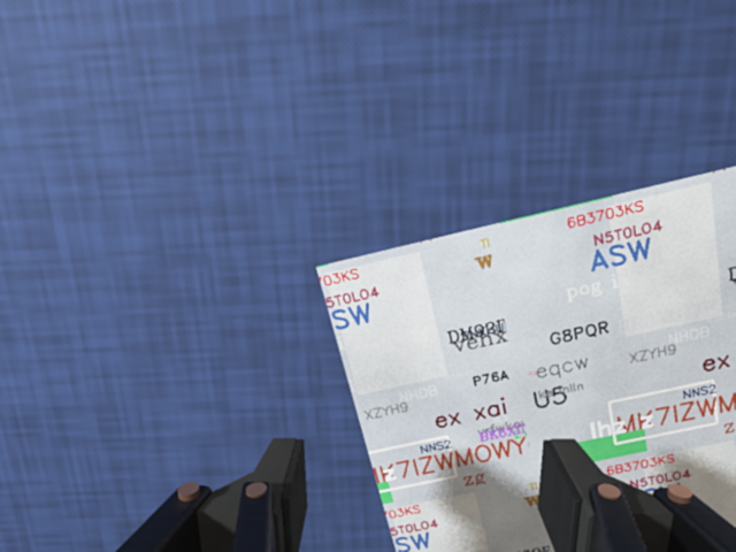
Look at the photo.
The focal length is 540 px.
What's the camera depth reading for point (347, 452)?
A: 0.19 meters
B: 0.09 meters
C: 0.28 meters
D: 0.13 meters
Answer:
A
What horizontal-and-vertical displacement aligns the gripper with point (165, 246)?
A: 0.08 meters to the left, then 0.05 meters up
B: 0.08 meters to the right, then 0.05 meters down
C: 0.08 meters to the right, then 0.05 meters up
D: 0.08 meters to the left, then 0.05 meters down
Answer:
A
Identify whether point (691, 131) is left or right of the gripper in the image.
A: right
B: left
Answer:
A
